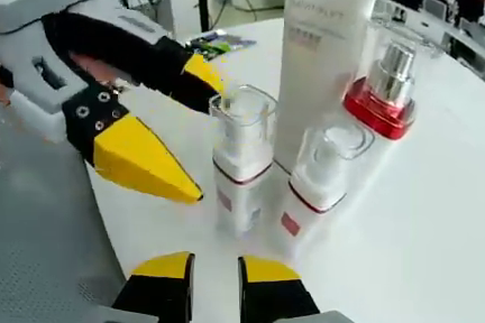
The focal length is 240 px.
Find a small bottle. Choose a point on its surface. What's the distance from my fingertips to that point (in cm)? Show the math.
Where the fingertips would meet: pixel (238, 243), depth ≈ 12.8 cm
Small bottle: pixel (237, 126), depth ≈ 10.8 cm
Ahead = object depth − fingertip depth = 10.8 − 12.8 = -2.0 cm
Right of the fingertips ≈ -0.3 cm
Down from the fingertips ≈ -6.5 cm
Total distance = √(ahead² + right² + down²) = √((-2.0)² + (-0.3)² + (-6.5)²) = 6.8 cm
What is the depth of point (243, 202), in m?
0.146
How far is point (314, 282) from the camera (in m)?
0.152
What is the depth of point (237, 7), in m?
2.988
